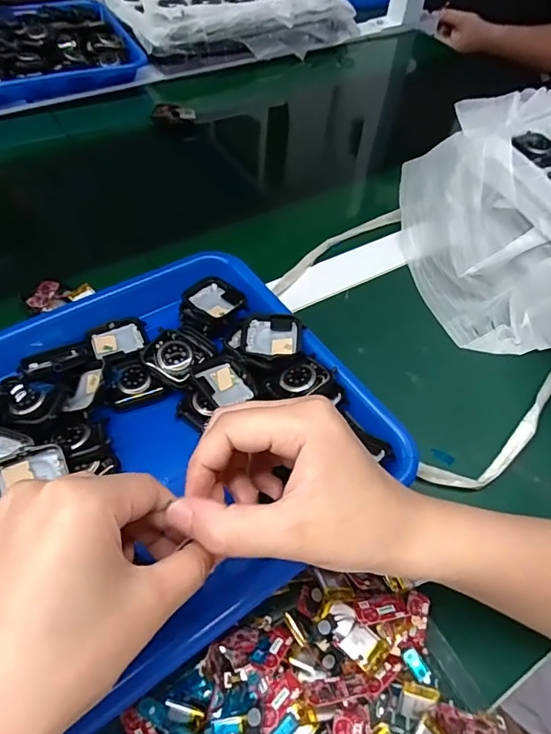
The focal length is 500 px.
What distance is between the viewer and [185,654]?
246mm

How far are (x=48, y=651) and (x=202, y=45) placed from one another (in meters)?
0.73

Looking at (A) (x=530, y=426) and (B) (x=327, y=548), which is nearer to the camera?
(B) (x=327, y=548)

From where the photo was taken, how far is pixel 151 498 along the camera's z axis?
20.4 centimetres

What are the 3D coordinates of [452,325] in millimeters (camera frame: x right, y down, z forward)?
(150, -35, 419)

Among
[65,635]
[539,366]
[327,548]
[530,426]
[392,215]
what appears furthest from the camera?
[392,215]

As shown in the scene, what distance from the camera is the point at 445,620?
0.29m

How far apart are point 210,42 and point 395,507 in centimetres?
67.7

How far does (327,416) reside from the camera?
0.22 metres

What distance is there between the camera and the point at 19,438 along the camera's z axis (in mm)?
304

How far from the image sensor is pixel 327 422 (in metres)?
0.22

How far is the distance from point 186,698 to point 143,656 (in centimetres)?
3.6

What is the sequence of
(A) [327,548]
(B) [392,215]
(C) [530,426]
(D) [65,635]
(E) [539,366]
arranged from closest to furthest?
1. (D) [65,635]
2. (A) [327,548]
3. (C) [530,426]
4. (E) [539,366]
5. (B) [392,215]

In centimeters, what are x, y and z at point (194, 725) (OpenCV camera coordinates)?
(-4.0, 17.6, 24.3)

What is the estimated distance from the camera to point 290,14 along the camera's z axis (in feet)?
2.21

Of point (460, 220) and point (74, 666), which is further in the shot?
point (460, 220)

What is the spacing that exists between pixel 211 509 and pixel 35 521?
0.215ft

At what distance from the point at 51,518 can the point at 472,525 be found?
18.8 centimetres

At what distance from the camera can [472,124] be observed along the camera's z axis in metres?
0.44

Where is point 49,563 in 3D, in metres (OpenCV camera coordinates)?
(-0.071, 0.062, 0.157)

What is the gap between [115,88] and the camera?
2.133 ft

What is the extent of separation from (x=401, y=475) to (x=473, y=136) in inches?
12.16

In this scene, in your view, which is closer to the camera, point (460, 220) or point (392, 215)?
point (460, 220)
